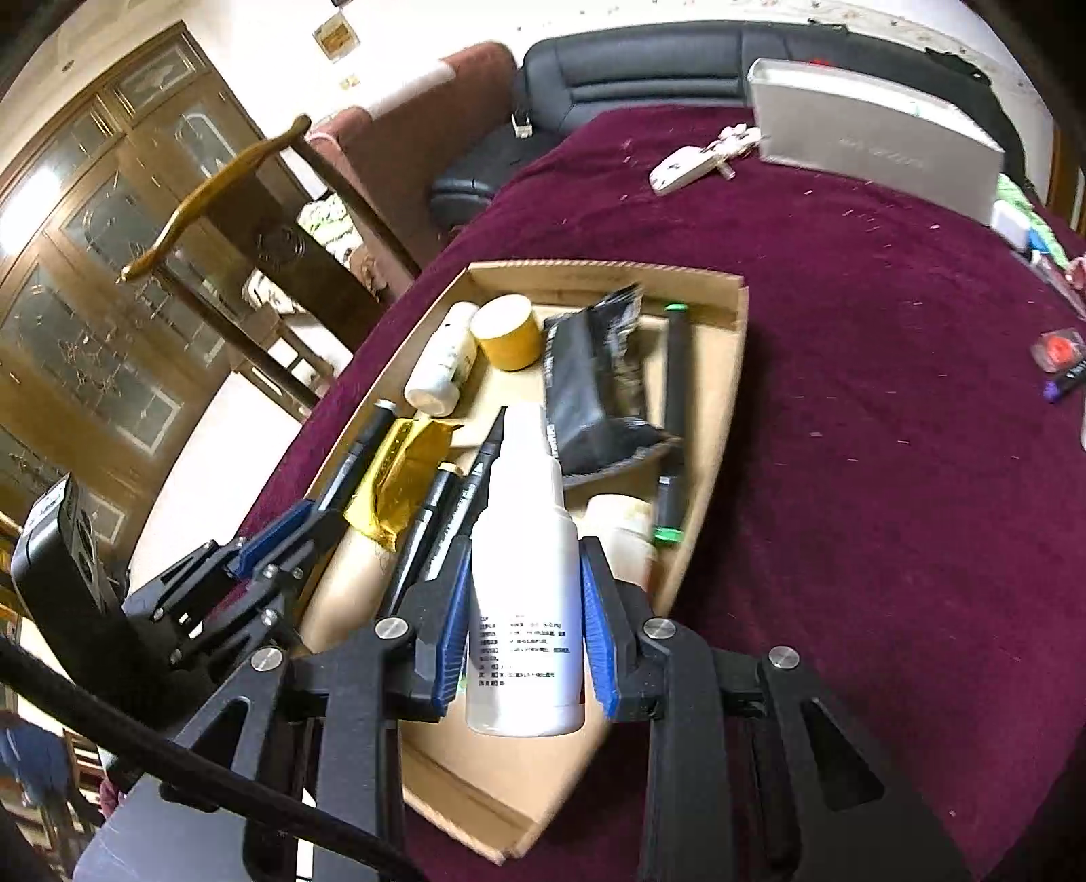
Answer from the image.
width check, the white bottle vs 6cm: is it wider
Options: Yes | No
No
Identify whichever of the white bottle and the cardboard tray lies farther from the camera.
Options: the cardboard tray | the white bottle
the cardboard tray
